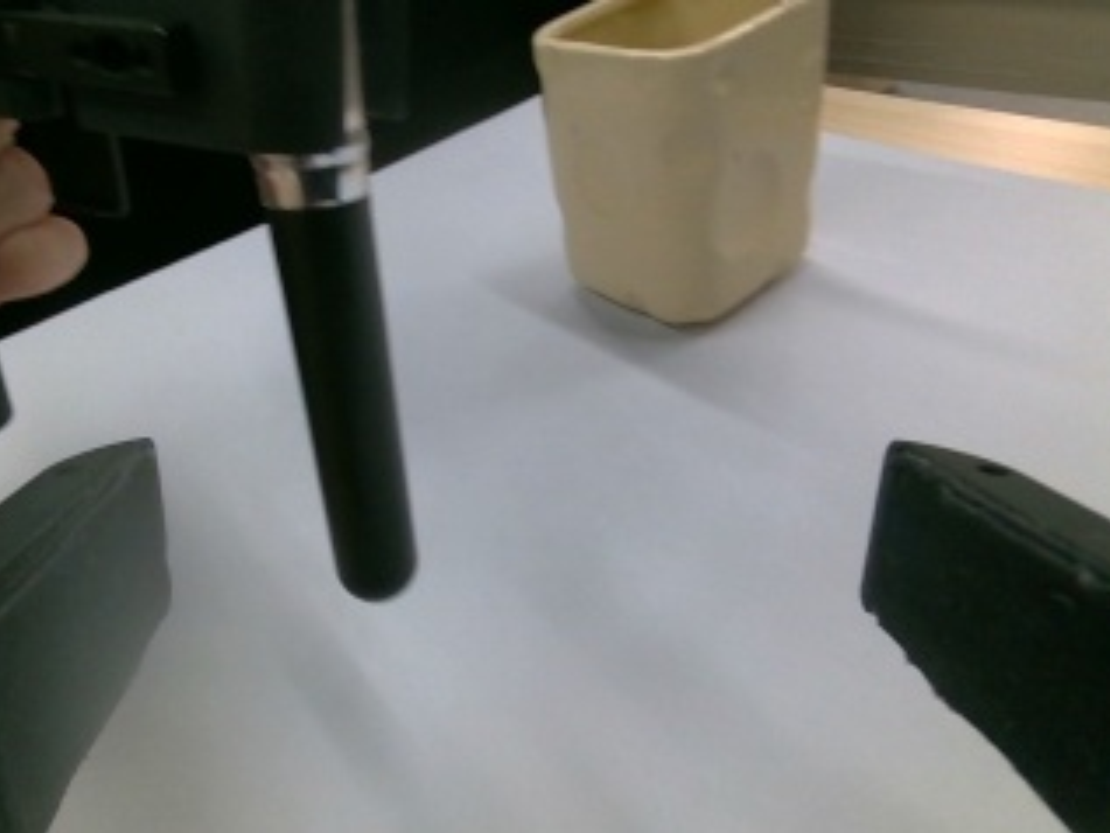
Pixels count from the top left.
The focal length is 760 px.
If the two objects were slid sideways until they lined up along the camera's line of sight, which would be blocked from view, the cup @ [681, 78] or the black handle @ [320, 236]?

the cup

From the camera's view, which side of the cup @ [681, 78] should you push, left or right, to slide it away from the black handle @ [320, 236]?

left

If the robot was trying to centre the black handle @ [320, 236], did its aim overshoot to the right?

yes

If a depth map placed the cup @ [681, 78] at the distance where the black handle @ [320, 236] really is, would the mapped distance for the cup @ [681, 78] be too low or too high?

too low

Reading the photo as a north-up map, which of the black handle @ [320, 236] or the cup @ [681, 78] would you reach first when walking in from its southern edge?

the black handle

